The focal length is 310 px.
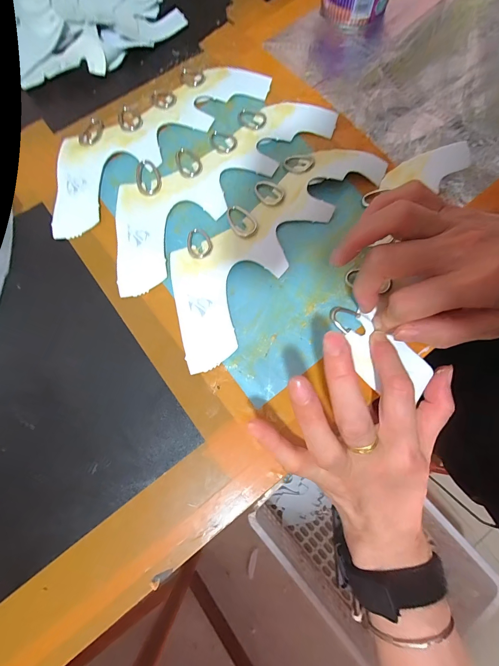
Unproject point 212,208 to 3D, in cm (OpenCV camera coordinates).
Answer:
(-3.1, -10.5, 26.0)

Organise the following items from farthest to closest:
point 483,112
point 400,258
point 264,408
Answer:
1. point 483,112
2. point 264,408
3. point 400,258

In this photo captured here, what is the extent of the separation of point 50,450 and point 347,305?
0.240 metres

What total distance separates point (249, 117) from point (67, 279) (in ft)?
0.707

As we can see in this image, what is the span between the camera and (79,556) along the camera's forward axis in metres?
0.200

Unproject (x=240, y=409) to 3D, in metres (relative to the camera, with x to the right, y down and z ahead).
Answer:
(-0.006, 0.055, 0.222)

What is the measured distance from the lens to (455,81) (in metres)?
0.286

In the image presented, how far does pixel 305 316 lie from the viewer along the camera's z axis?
0.239m

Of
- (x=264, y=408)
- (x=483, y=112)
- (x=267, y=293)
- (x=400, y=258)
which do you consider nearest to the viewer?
(x=400, y=258)

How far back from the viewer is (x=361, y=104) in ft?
0.921

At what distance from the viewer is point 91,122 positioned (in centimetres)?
28.3

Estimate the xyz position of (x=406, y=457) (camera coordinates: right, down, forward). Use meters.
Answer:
(0.095, 0.076, 0.188)

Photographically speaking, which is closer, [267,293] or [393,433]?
[393,433]

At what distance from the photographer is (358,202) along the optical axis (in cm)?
26.0

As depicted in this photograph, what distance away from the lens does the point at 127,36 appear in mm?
295

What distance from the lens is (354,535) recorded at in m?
0.225

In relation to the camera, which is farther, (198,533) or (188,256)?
(188,256)

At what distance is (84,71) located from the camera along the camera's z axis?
0.950 feet

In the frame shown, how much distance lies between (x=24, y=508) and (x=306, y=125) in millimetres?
368

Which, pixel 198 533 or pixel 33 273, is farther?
pixel 33 273

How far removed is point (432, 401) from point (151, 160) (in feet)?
0.979

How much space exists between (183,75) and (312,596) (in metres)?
0.871

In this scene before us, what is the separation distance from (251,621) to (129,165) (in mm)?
1066
